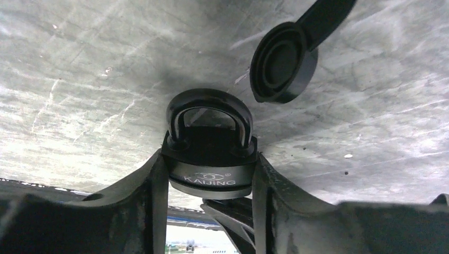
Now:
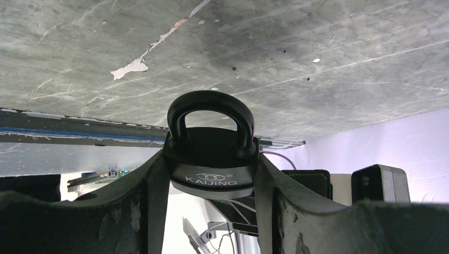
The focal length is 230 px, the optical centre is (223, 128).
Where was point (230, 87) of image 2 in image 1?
hidden
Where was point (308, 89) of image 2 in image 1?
[351, 182]
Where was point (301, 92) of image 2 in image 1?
[343, 185]
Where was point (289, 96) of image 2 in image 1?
[331, 189]
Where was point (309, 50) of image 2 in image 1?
[334, 147]
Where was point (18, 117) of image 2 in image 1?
[69, 194]
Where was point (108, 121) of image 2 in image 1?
hidden
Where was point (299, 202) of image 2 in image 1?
on the gripper
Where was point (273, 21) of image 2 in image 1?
[279, 123]
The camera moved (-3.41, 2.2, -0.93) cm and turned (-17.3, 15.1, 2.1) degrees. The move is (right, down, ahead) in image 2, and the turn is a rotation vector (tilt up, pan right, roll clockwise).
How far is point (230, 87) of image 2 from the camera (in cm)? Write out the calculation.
In image 1: hidden, so can't triangulate
Estimated depth ≈ 22.7 cm
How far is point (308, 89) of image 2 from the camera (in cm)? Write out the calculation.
In image 1: (351, 182)
Lens distortion: small
With the camera's turn undone = (351, 182) rotated by (17.3, -15.1, -2.1) degrees = (279, 106)
Parallax in x = 279 - 308 = -29 px
Pixels from centre = 279 - 223 = 56 px
Depth = (focal length · move right - pixels from centre · move ahead) / parallax = (230 · (-3.41) - 56 · (-0.93)) / (-29) = (-784.3 - (-52.08)) / (-29) = -732.22 / (-29) = 25.2 cm
